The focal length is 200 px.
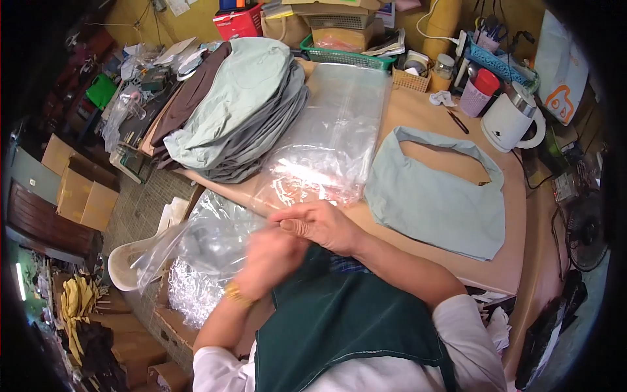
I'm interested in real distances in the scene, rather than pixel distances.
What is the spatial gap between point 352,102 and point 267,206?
0.364 meters

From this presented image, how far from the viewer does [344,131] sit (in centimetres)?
48.3

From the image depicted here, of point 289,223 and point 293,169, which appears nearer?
point 289,223

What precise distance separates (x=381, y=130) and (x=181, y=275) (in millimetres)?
821

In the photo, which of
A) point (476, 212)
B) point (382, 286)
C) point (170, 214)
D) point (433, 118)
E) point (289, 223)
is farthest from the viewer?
point (170, 214)

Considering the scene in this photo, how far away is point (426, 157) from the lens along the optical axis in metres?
0.470

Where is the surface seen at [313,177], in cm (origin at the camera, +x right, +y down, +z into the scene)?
(0.7, -5.1, 46.0)

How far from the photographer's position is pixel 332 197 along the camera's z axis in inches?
16.95

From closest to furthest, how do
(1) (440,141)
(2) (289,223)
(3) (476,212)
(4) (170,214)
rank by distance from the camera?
(2) (289,223) < (3) (476,212) < (1) (440,141) < (4) (170,214)

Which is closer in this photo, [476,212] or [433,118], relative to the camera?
[476,212]

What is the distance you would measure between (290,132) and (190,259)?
561 mm

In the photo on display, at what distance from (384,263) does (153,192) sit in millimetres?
2074

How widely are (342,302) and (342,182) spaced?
0.895 ft

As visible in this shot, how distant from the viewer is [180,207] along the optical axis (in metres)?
0.933

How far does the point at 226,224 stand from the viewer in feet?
2.184

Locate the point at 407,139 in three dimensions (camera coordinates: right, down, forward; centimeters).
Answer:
(25.3, -15.6, 46.4)

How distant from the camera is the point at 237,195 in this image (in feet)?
1.615

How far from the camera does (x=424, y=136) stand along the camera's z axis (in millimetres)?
426

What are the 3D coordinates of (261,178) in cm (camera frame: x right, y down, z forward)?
(-11.9, -5.2, 47.9)

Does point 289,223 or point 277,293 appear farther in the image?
point 277,293

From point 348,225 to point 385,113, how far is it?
0.395 metres

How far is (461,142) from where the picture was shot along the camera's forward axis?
1.324 ft

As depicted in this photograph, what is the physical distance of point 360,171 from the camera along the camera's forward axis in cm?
45.0
